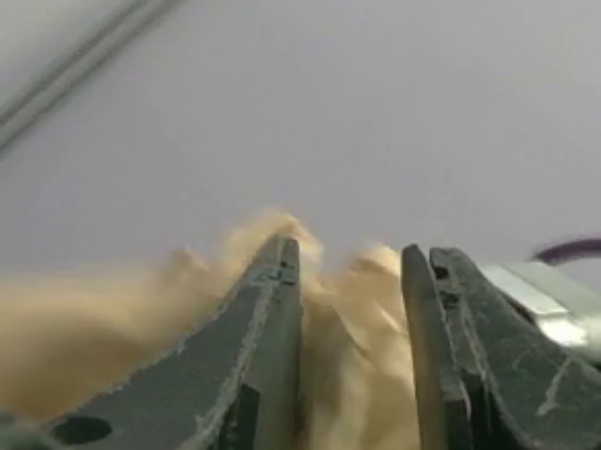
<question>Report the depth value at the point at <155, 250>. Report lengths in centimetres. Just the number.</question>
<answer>90.3</answer>
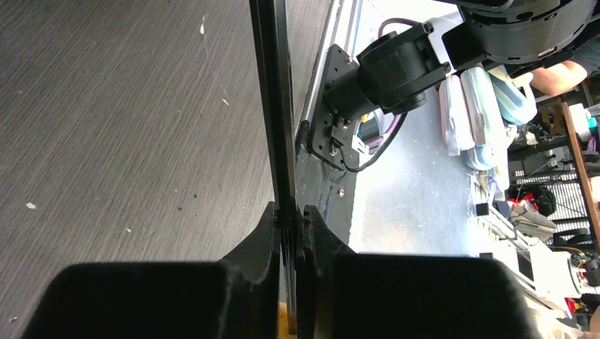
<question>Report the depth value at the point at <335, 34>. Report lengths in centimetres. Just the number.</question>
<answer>49.4</answer>
